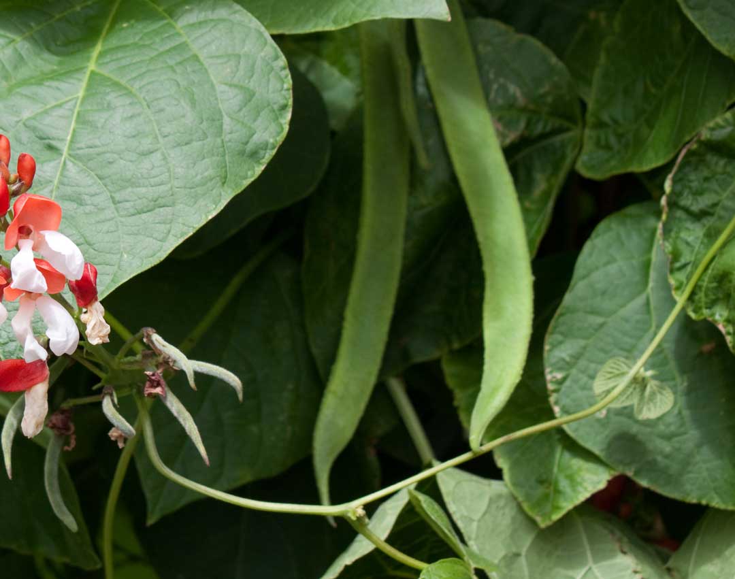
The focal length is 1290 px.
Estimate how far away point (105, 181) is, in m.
0.480
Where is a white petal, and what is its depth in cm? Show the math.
Pixel: (27, 331)
Opposite edges: (20, 296), (33, 360)
Size in pixels = sqrt((33 - 20)^2 + (360 - 296)^2) = 65 px
Physical size: about 2.1 cm
Distance from the camera = focal length * physical size / size in pixels = 1290 * 2.1 / 65 = 41.7 cm
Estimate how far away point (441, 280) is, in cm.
66.7
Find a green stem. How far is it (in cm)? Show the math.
Pixel: (226, 495)
Opposite edges: (146, 447), (356, 515)
Size in pixels = sqrt((356 - 146)^2 + (515 - 447)^2) = 221 px
Physical size: about 8.3 cm
Distance from the camera = focal length * physical size / size in pixels = 1290 * 8.3 / 221 = 48.4 cm
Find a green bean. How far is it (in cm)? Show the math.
Pixel: (369, 256)
Opposite edges: (324, 503), (387, 28)
Size in pixels = sqrt((387 - 324)^2 + (503 - 28)^2) = 479 px
Physical size: about 22.7 cm
Distance from the camera = focal length * physical size / size in pixels = 1290 * 22.7 / 479 = 61.1 cm
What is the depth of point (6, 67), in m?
0.510
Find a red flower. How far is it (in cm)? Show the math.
Pixel: (33, 217)
Opposite edges: (5, 235), (56, 202)
Size in pixels = sqrt((56 - 5)^2 + (235 - 202)^2) = 61 px
Physical size: about 1.9 cm
Distance from the camera = focal length * physical size / size in pixels = 1290 * 1.9 / 61 = 40.2 cm
